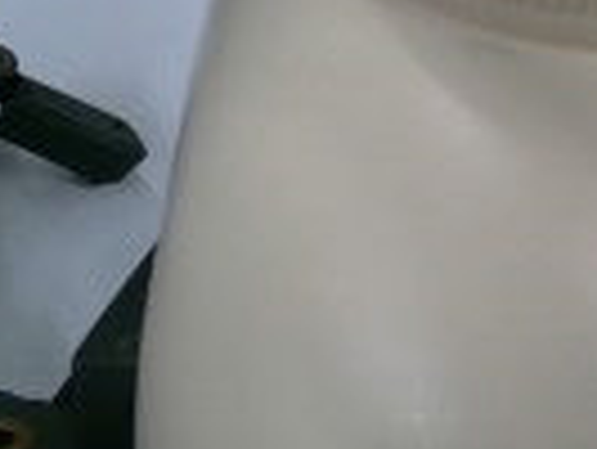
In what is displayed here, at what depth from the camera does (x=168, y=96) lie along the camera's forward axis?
1.084 ft

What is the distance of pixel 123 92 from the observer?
1.097ft

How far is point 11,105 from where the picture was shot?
29.4 centimetres

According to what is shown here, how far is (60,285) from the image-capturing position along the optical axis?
30.1 cm

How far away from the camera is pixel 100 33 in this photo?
0.349 metres

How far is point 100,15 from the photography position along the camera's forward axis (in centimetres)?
35.3

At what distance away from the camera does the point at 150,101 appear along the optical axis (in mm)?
330

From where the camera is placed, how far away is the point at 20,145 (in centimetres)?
30.5

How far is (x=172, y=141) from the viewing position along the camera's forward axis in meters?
0.321
